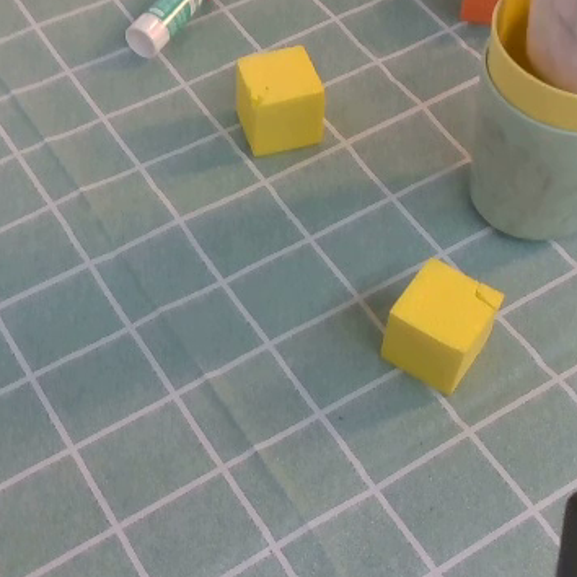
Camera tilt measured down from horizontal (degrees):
55
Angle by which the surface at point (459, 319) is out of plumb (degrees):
90
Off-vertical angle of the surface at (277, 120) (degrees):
1
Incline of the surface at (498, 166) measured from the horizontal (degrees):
83
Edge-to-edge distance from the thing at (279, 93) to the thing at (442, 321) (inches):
4.1
